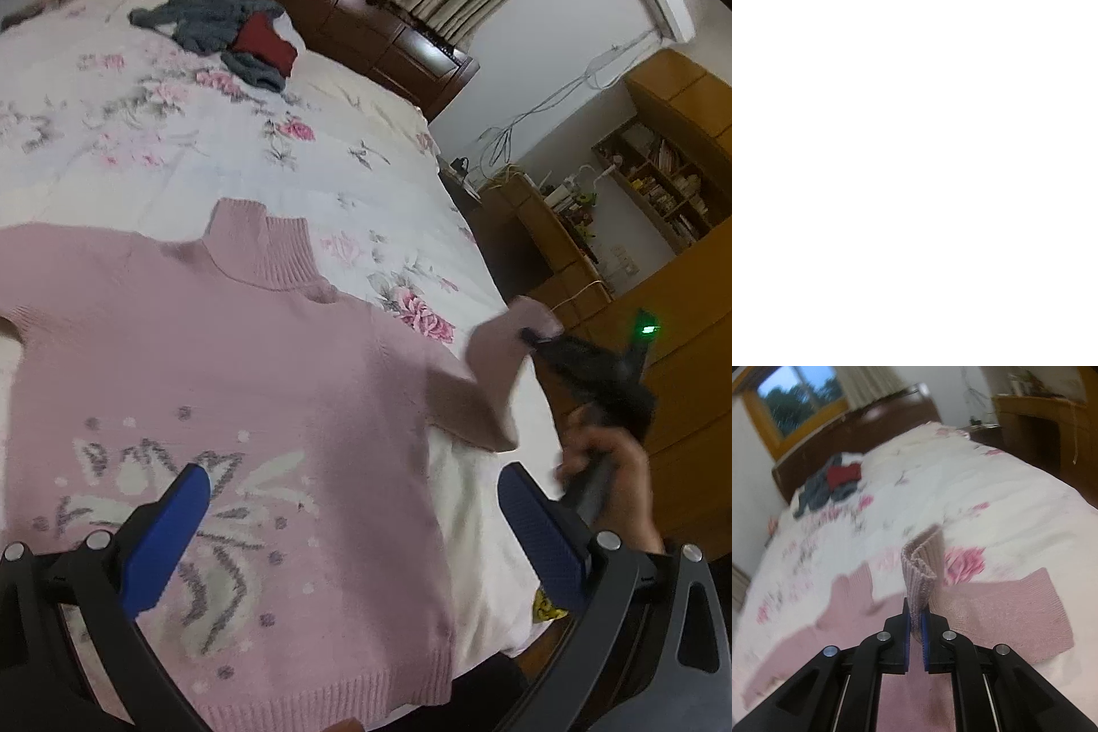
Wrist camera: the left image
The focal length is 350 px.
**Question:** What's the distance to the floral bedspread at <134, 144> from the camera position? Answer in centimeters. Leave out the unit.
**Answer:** 35.9

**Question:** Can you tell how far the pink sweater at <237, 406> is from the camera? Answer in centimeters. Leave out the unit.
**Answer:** 30.1

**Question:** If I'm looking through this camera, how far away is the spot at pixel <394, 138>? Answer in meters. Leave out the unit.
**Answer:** 1.170

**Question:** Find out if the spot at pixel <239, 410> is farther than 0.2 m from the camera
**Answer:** Yes

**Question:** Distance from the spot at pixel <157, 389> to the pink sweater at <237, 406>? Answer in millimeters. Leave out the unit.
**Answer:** 76

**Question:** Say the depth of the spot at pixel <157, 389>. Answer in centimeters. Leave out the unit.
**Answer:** 25.8

